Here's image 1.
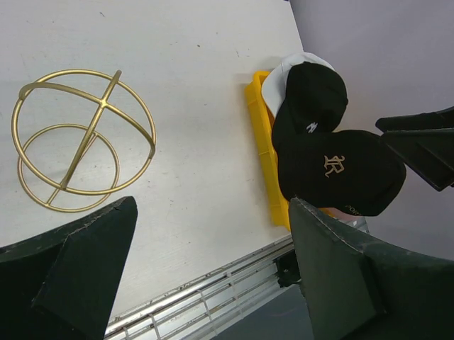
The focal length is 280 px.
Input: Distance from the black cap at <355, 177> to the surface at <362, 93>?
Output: about 387 millimetres
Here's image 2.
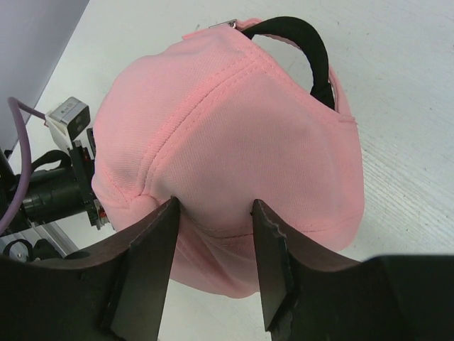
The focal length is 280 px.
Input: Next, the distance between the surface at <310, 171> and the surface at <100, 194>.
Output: about 120 millimetres
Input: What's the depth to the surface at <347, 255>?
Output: about 329 millimetres
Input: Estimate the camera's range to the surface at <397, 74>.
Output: about 311 millimetres
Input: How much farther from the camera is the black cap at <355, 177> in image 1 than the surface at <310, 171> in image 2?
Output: 375 millimetres
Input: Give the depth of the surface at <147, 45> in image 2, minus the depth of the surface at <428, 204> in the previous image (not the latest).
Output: -290 millimetres
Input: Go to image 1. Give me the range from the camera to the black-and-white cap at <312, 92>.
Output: about 602 millimetres
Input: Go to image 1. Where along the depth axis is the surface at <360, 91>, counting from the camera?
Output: about 798 millimetres
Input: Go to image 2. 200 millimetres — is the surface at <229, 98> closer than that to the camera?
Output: yes
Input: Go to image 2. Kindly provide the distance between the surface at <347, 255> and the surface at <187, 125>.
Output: about 281 millimetres
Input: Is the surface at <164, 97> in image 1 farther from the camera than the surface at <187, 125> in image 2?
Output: yes
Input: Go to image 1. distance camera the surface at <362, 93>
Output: about 795 millimetres
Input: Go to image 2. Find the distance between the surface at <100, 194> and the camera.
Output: about 160 millimetres
